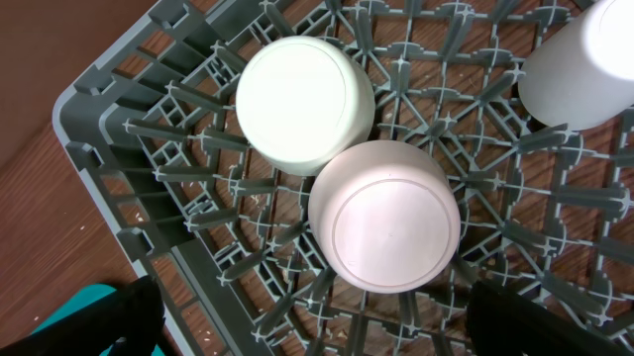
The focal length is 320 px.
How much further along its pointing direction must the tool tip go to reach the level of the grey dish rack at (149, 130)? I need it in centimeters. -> 21.3
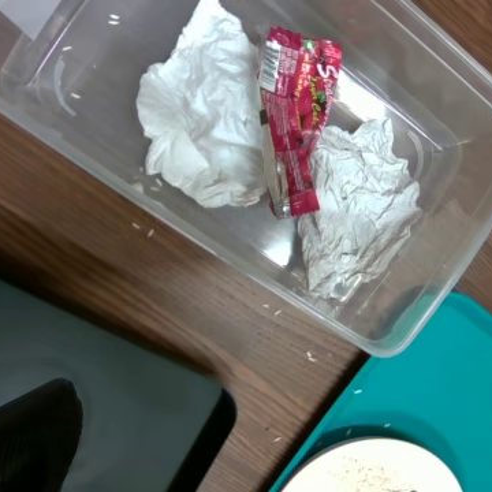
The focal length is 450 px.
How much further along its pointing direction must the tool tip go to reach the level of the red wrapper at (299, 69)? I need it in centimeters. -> 27.8
